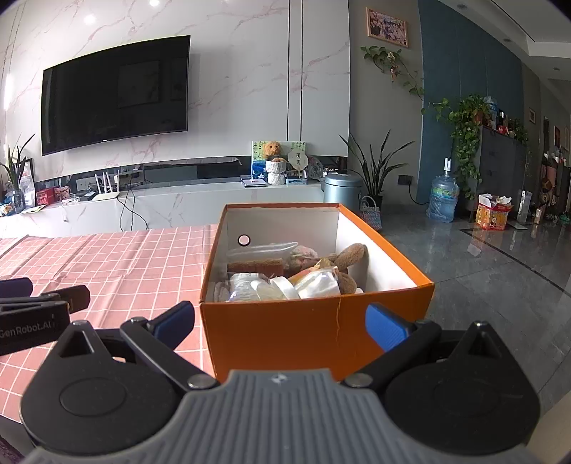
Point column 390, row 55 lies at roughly 170 centimetres from the camera.
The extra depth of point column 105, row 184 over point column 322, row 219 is 108 centimetres.
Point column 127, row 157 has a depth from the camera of 161 centimetres.
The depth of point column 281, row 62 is 161 centimetres.
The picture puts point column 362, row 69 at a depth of 174 centimetres.
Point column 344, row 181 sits 155 centimetres from the camera.
